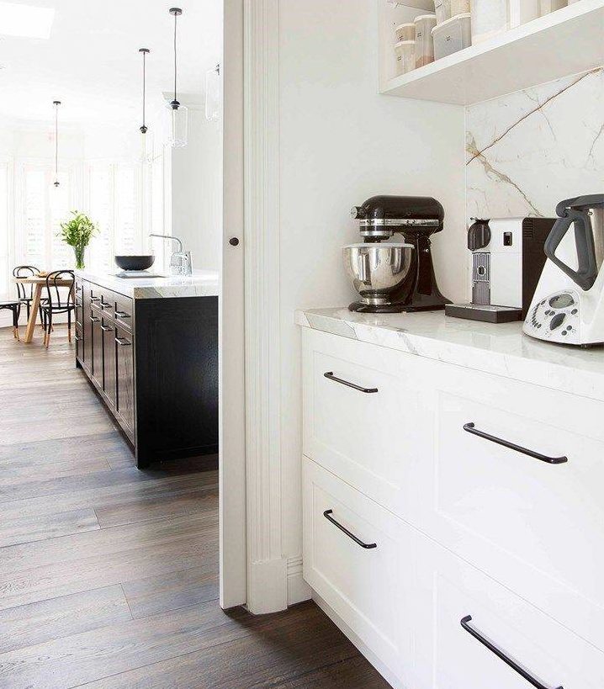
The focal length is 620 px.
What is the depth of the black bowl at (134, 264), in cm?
458.6
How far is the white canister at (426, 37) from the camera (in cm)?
183.5
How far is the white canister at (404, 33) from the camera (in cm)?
185.3
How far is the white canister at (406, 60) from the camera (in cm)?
186.1
